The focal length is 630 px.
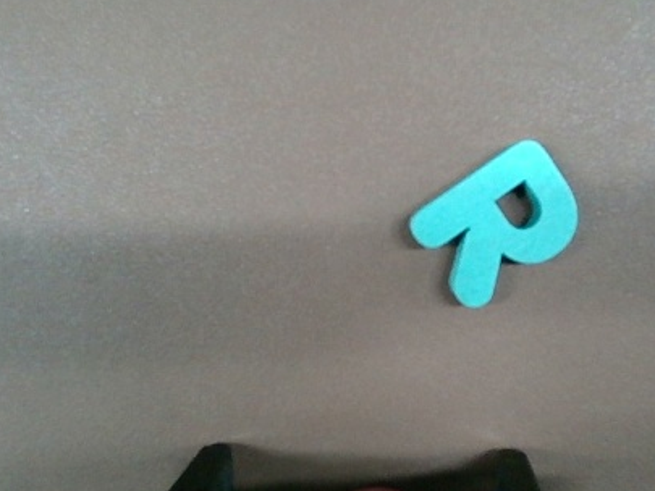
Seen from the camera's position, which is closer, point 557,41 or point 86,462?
point 557,41

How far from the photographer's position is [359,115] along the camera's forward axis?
0.14 meters

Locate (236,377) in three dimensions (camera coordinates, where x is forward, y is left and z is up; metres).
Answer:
(0.150, 0.021, -0.031)

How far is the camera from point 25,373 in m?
0.16

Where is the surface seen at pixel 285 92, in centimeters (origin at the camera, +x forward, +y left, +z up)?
(14.3, 0.9, 3.4)

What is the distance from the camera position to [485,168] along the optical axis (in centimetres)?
13.4

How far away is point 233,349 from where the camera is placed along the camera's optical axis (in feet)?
0.49

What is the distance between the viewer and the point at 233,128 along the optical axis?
0.477 ft

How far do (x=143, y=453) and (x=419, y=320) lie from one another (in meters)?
0.07

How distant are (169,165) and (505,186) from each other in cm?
7.6

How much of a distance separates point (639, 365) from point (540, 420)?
0.087 feet

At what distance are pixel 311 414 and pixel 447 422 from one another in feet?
0.10

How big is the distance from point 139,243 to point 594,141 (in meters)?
0.11

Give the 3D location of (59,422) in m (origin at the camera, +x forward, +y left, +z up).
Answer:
(0.156, 0.063, -0.042)

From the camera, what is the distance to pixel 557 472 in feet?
0.47

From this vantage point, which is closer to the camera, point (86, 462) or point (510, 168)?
point (510, 168)

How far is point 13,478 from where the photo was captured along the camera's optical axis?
0.16 meters

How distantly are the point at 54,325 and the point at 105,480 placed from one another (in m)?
0.04

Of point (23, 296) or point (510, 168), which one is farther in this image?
point (23, 296)

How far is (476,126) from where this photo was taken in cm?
13.9

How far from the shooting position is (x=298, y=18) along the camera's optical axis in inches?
5.57
